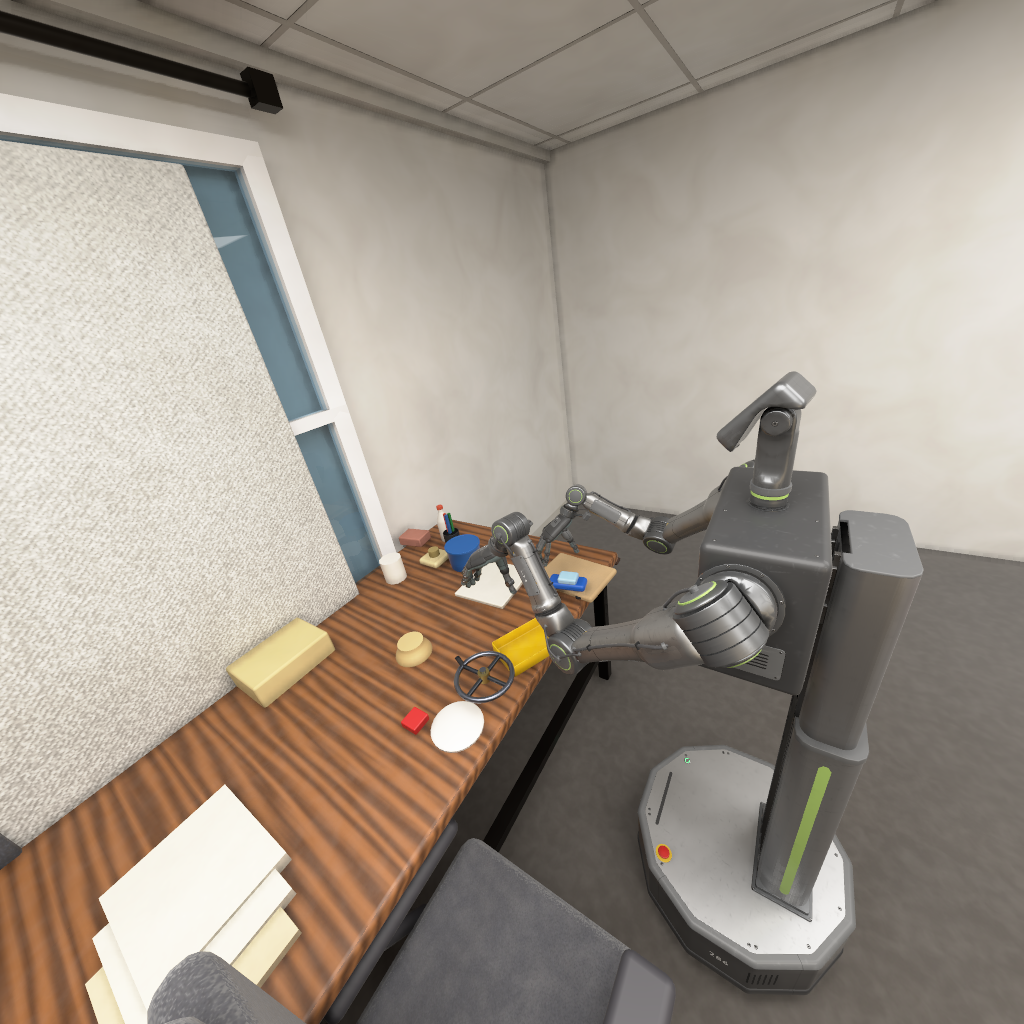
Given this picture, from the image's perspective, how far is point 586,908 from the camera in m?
1.359

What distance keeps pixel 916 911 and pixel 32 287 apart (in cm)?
294.7

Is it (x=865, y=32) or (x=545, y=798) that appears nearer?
(x=545, y=798)

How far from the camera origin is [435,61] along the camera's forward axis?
156.2 cm

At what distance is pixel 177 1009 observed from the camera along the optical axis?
0.480 m

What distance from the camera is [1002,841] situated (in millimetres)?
1350

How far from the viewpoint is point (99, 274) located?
1.026 metres

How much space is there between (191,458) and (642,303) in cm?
283.4

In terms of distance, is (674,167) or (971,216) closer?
(971,216)

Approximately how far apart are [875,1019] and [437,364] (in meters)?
2.817

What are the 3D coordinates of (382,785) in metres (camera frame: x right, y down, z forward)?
(-0.338, 0.713, 1.054)

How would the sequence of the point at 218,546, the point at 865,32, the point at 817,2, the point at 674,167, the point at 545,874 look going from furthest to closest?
the point at 674,167, the point at 865,32, the point at 817,2, the point at 545,874, the point at 218,546

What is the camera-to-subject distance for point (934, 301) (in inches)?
83.86

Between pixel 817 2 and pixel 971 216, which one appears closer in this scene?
pixel 817 2

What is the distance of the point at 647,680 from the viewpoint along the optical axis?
6.865ft

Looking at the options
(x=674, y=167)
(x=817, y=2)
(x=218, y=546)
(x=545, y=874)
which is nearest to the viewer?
(x=218, y=546)

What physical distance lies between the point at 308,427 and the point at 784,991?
227.9 cm

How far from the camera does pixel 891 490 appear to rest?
2.600 metres

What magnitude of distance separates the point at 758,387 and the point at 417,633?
106.11 inches

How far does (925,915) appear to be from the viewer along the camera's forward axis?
123.0 centimetres

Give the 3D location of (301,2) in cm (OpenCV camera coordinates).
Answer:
(-61.3, -148.5, 117.9)

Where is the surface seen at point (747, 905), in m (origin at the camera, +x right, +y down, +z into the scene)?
(0.653, 1.091, 1.121)

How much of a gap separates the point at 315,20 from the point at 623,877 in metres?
2.981
